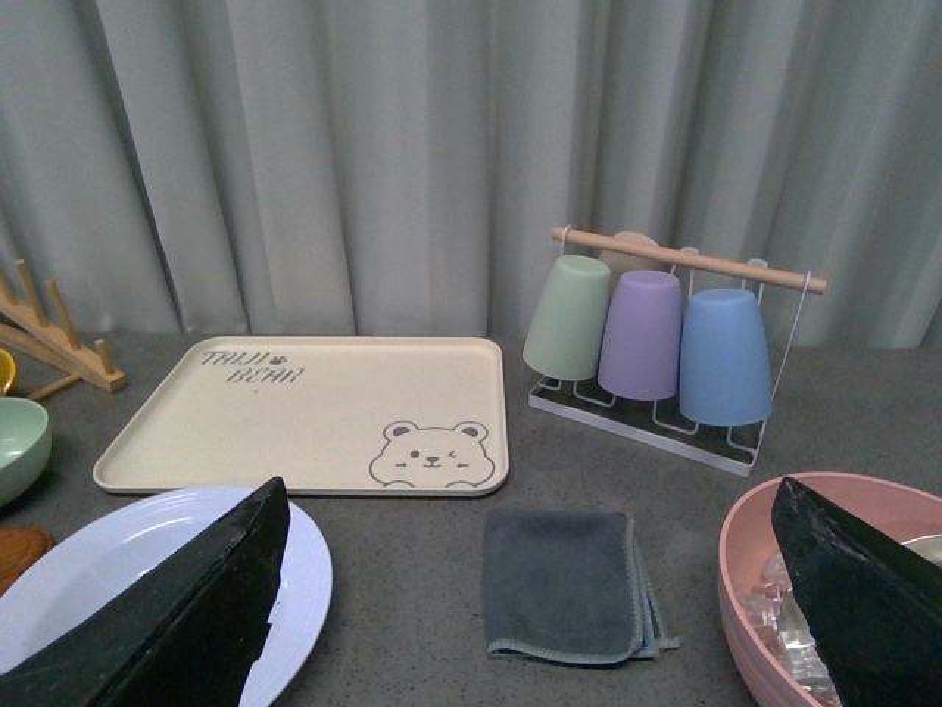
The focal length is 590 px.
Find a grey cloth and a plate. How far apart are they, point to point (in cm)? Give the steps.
Grey cloth: at (570, 600), depth ≈ 42.0 cm
Plate: at (99, 560), depth ≈ 42.2 cm
Difference across the image ≈ 34.3 cm
Depth difference = 42.2 - 42.0 = 0.2 cm
Total distance = sqrt(difference across the image^2 + depth difference^2) = sqrt(34.3^2 + 0.2^2) = 34.3 cm
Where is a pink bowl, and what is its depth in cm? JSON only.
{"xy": [904, 511], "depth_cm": 39.3}
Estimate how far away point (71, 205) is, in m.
0.69
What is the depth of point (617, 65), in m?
0.66
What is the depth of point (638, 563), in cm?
44.7
